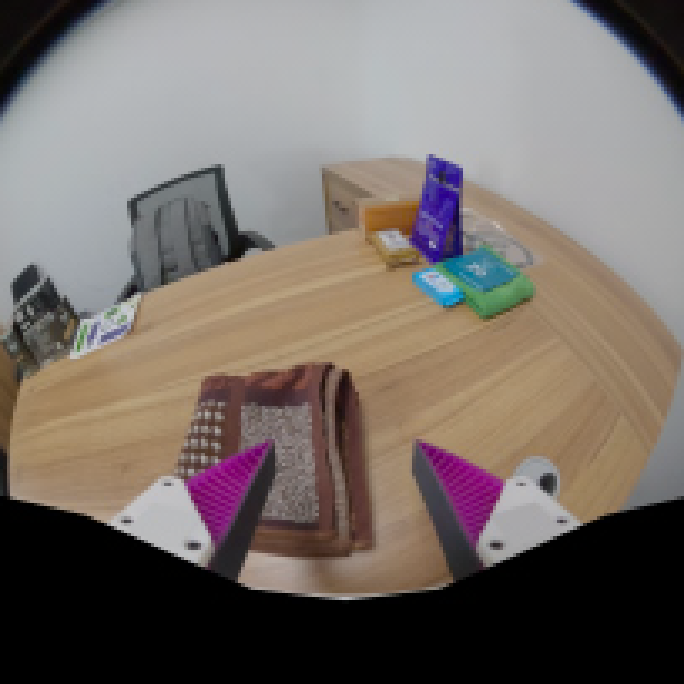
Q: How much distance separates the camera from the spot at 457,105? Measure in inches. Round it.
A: Roughly 31 inches
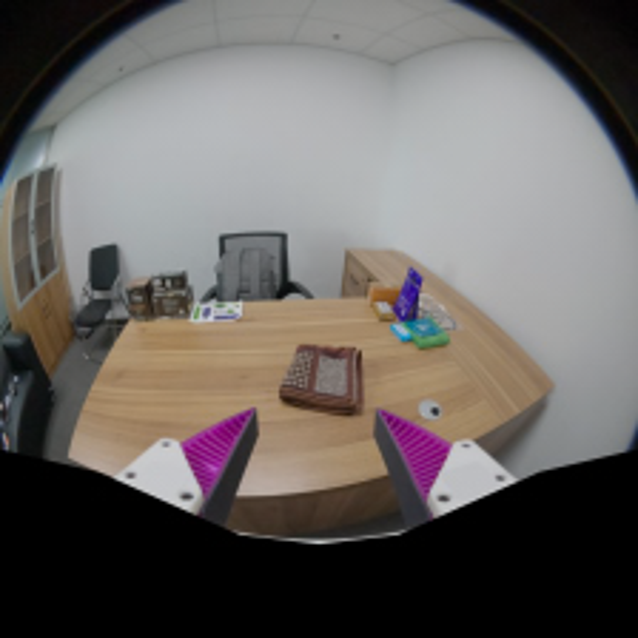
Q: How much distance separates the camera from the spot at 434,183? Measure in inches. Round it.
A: Roughly 52 inches
